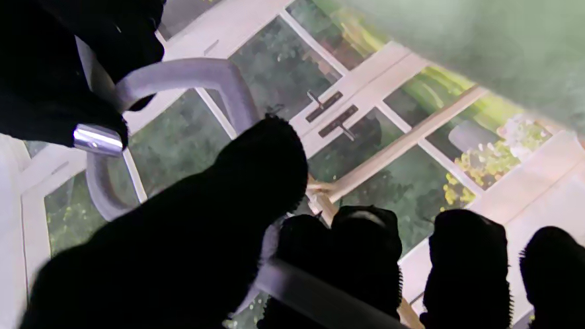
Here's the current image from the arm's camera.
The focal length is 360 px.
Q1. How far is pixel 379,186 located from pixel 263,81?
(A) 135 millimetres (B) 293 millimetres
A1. (B)

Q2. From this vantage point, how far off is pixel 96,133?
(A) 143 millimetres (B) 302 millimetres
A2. (A)

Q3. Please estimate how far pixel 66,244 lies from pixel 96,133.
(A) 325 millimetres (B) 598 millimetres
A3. (B)

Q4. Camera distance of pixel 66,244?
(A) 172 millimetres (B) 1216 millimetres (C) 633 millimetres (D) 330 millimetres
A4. (C)

